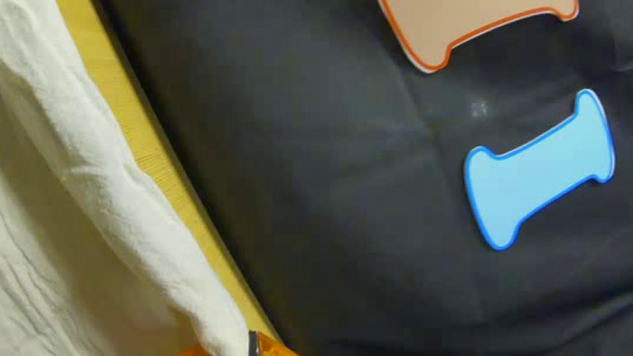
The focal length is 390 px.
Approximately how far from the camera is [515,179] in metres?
0.499

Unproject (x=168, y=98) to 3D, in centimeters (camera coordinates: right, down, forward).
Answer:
(-20.9, -13.0, 49.6)

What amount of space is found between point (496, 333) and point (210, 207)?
1.959ft

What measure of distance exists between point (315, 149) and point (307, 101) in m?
0.072

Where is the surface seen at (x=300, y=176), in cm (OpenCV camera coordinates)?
(-2.1, -0.3, 50.5)

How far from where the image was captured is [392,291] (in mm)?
555

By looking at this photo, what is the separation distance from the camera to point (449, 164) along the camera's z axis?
1.629 ft

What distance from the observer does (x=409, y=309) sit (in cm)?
56.8

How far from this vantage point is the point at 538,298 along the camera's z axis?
583mm

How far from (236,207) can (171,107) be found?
0.626ft

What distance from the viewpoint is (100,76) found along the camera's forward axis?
1.372ft

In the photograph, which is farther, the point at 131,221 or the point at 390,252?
the point at 390,252

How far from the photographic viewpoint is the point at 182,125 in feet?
1.654

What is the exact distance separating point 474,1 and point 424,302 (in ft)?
1.654

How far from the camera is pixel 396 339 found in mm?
587

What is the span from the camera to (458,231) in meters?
0.531

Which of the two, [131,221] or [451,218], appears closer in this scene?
[131,221]

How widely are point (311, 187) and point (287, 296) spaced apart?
0.212 m

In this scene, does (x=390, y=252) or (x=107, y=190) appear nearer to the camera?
(x=107, y=190)

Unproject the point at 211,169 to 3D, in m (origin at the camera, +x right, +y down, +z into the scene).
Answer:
(-0.148, -0.014, 0.516)

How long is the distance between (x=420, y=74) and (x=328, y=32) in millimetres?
133
